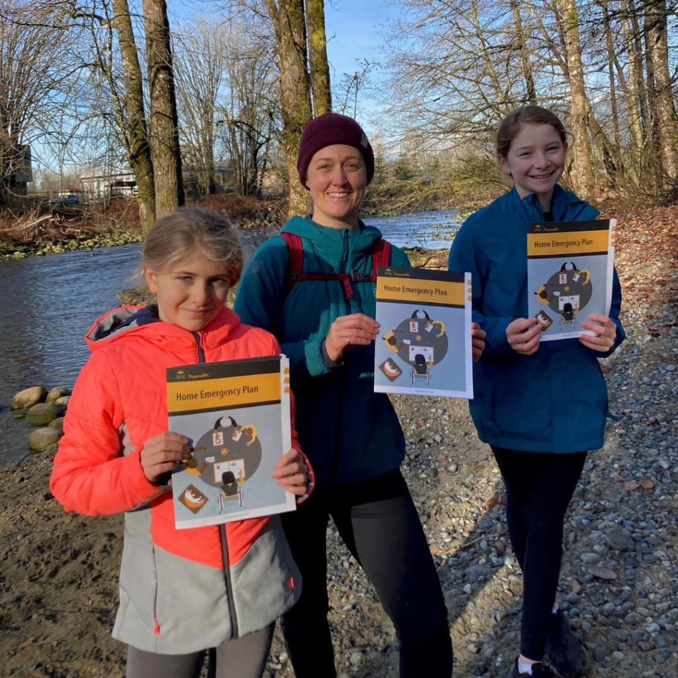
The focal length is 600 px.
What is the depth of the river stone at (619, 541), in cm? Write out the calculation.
Edges: (604, 541), (633, 541)
Physical span ≈ 16.5 cm
Span in pixels = 633 - 604 = 29 px
Depth = focal length × physical span / span in pixels = 600 × 16.5 / 29 = 341.4 cm
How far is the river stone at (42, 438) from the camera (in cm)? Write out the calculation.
Edges: (28, 447), (62, 430)
Physical span ≈ 41.8 cm
Span in pixels = √((62 - 28)² + (447 - 430)²) = 38 px
Depth = focal length × physical span / span in pixels = 600 × 41.8 / 38 = 660.0 cm
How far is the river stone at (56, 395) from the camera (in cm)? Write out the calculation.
Edges: (45, 402), (65, 388)
Physical span ≈ 33.8 cm
Span in pixels = √((65 - 45)² + (402 - 388)²) = 24 px
Depth = focal length × physical span / span in pixels = 600 × 33.8 / 24 = 845.0 cm
